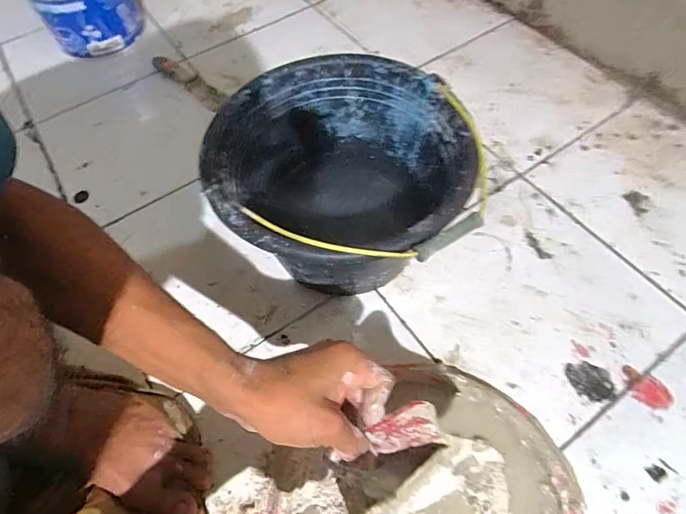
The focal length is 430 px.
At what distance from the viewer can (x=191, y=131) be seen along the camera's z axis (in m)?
0.764

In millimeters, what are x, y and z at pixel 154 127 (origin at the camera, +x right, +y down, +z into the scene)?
(-342, -235, 779)

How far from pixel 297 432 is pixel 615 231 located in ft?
1.764

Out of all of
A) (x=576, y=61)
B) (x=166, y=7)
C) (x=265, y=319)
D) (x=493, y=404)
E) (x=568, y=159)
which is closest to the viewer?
(x=493, y=404)

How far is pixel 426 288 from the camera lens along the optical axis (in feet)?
1.879

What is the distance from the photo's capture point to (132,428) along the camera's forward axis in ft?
1.501

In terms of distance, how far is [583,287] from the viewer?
0.562 metres

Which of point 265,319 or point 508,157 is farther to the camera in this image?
point 508,157

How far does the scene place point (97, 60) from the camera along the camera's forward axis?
0.864m

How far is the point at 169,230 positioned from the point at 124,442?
1.103 ft

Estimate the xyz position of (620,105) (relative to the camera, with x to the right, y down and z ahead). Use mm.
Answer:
(471, -257, 729)

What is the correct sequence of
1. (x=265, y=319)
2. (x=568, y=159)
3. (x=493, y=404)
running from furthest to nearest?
(x=568, y=159), (x=265, y=319), (x=493, y=404)

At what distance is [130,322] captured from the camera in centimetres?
31.9

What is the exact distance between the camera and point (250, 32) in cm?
88.1

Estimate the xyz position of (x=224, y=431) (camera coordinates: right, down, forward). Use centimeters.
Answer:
(-13.6, 20.0, 49.1)

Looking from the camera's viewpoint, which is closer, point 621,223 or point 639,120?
point 621,223

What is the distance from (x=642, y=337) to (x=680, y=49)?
0.477 m

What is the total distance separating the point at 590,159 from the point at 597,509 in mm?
490

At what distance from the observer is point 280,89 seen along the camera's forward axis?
21.54 inches

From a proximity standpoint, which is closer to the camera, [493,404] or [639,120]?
[493,404]

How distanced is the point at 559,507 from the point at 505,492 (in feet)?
0.164

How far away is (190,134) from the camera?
0.761 m

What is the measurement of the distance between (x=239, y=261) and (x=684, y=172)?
0.672 m
